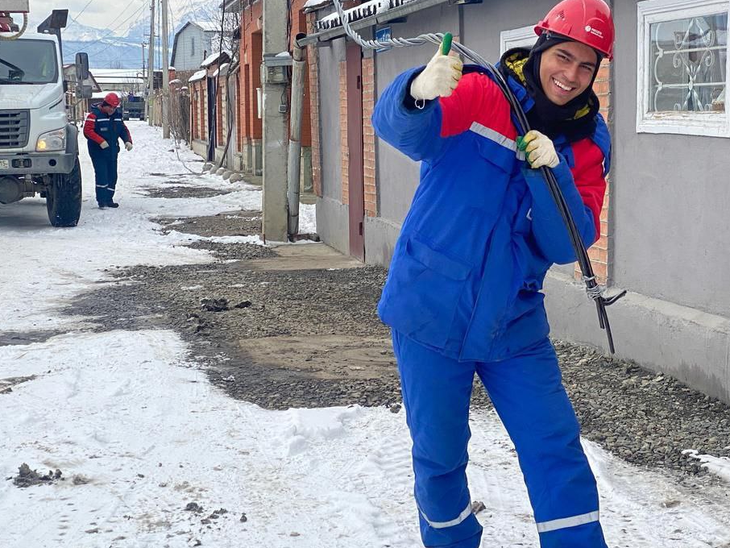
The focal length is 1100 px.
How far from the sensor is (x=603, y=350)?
23.0ft

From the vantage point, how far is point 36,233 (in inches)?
580

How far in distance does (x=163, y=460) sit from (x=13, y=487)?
0.68 m

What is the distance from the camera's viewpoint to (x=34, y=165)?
48.8ft

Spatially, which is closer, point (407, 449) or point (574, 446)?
point (574, 446)

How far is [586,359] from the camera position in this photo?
6.98 metres

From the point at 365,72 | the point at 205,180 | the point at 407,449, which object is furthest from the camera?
the point at 205,180

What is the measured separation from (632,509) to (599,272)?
3.12m

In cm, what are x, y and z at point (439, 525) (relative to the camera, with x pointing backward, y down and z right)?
(-347, 79, 24)

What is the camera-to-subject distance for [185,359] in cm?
712

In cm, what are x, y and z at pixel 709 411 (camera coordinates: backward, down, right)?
(-563, 71, 177)

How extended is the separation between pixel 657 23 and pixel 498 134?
3.83m

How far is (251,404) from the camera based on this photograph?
19.8ft

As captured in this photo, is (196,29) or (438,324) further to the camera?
(196,29)

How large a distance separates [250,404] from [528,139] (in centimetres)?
335

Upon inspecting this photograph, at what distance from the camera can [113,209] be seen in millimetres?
17926

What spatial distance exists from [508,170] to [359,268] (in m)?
8.47

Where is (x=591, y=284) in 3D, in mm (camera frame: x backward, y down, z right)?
(-3316, 33, 685)

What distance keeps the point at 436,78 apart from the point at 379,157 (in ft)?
28.9

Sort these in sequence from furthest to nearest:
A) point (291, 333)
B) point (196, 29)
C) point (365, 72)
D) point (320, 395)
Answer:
point (196, 29) → point (365, 72) → point (291, 333) → point (320, 395)

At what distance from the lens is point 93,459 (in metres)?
4.96

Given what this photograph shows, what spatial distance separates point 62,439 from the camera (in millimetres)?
5245

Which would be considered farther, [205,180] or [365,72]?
[205,180]
